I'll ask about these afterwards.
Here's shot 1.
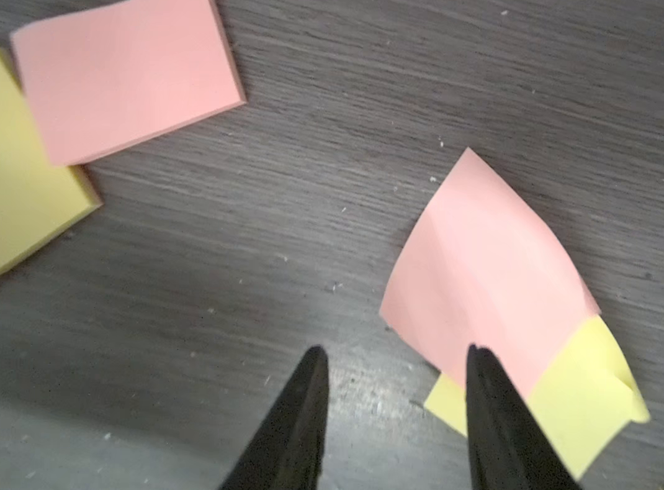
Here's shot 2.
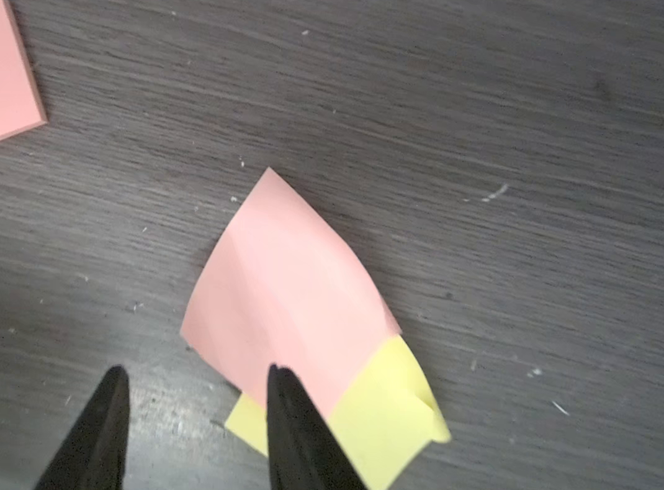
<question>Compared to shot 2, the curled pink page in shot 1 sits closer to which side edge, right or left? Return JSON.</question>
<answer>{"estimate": "right"}</answer>
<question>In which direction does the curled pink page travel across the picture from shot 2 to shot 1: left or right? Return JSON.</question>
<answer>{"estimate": "right"}</answer>
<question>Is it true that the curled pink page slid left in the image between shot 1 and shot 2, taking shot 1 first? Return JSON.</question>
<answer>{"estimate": "yes"}</answer>
